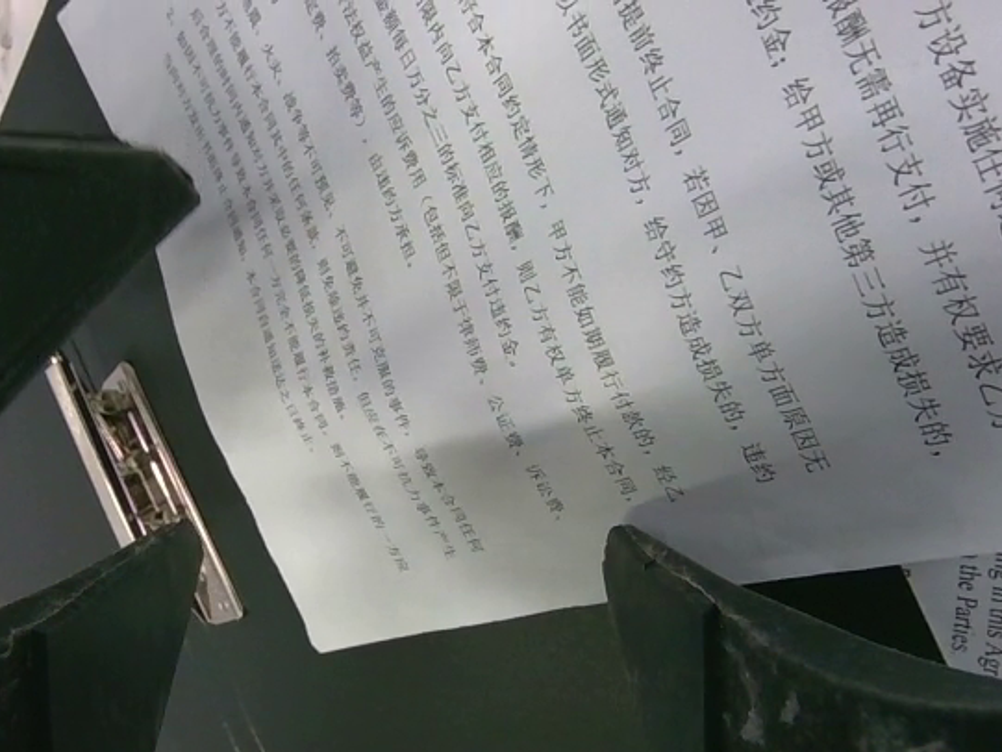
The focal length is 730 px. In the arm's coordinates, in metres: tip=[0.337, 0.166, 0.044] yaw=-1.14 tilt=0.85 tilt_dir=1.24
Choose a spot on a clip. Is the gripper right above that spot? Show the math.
Clip: at (145, 495)
Spot straight below the gripper: (483, 500)
Offset right in the image ≈ -0.138 m
Offset up in the image ≈ -0.029 m
Image right, in the arm's axes = (cos(yaw), sin(yaw)) = (cos(-1.14), sin(-1.14)) = (0.418, -0.909)
Image up, in the arm's axes = (-sin(yaw), cos(yaw)) = (0.909, 0.418)
Move = offset right * image right + offset up * image up = -0.138 * (0.418, -0.909) + (-0.029) * (0.909, 0.418) = (-0.084, 0.113) m
Target = tip + move = (0.337, 0.166) + (-0.084, 0.113) = (0.253, 0.279) m
Length of the move = sqrt((-0.084)^2 + 0.113^2) = 0.141 m
Lined up (within 0.02 m)? 0.141 >= 0.02, so no
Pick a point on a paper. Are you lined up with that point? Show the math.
Paper: at (530, 276)
Spot straight below the gripper: (483, 500)
Offset right in the image ≈ 0.012 m
Offset up in the image ≈ 0.052 m
Image right, in the arm's axes = (cos(yaw), sin(yaw)) = (cos(-1.14), sin(-1.14)) = (0.418, -0.909)
Image up, in the arm's axes = (-sin(yaw), cos(yaw)) = (0.909, 0.418)
Move = offset right * image right + offset up * image up = 0.012 * (0.418, -0.909) + 0.052 * (0.909, 0.418) = (0.052, 0.011) m
Target = tip + move = (0.337, 0.166) + (0.052, 0.011) = (0.389, 0.177) m
Length of the move = sqrt(0.052^2 + 0.011^2) = 0.053 m
Lined up (within 0.02 m)? 0.053 >= 0.02, so no
